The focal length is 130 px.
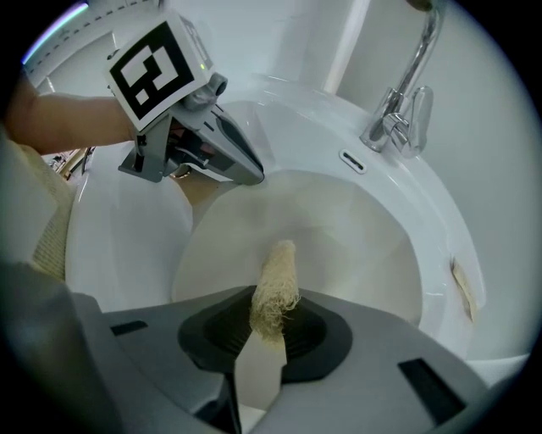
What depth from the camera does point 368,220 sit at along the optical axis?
0.184 meters

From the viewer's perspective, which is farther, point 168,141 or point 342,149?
point 342,149

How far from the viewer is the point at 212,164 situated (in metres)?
0.120

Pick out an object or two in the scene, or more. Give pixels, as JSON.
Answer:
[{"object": "pale loofah scrubber", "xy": [275, 284]}]

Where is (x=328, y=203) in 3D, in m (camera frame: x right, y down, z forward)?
(0.106, -0.031, 0.220)

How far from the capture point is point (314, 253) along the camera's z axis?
8.39 inches

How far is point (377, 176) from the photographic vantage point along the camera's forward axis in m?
0.160

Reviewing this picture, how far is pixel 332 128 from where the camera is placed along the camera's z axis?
0.609ft

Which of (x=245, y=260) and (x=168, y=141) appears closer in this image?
(x=168, y=141)

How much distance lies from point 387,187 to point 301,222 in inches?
6.18

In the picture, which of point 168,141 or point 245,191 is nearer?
point 168,141

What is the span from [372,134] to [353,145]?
45 millimetres

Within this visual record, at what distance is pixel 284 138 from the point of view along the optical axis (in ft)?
0.839

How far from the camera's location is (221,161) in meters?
0.119

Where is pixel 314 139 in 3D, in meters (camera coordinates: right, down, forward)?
(0.086, -0.153, 0.213)

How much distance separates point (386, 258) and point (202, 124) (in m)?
0.288

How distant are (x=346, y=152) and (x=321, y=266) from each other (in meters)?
0.198

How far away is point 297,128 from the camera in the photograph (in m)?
0.225
